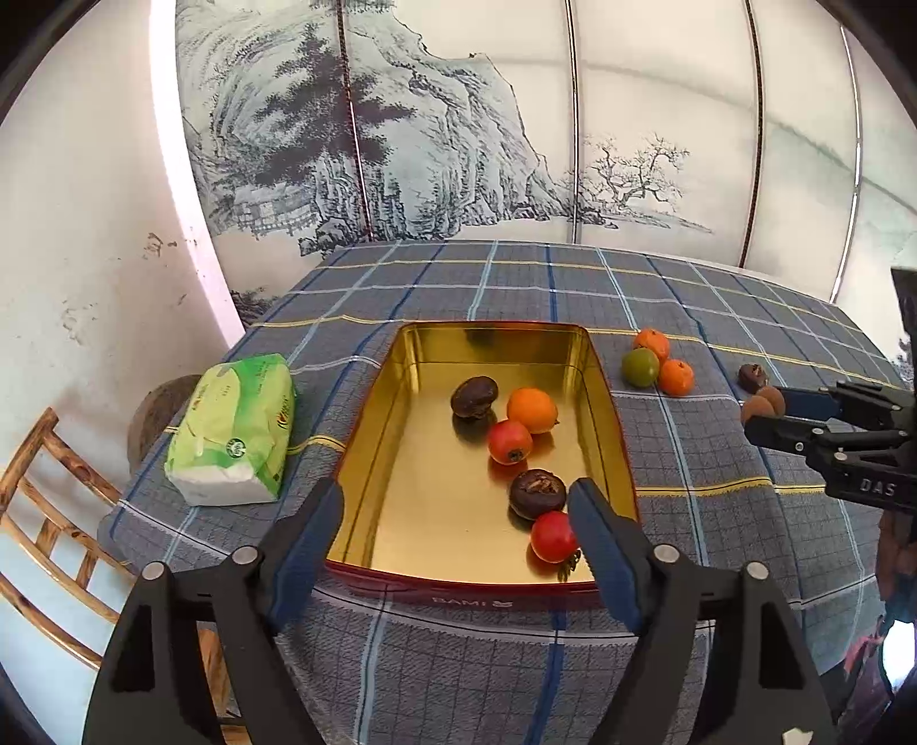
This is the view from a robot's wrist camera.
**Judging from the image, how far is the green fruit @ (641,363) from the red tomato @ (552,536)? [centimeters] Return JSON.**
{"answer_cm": 19.5}

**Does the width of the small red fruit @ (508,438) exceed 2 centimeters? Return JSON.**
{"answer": true}

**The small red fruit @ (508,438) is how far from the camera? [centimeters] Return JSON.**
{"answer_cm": 24.5}

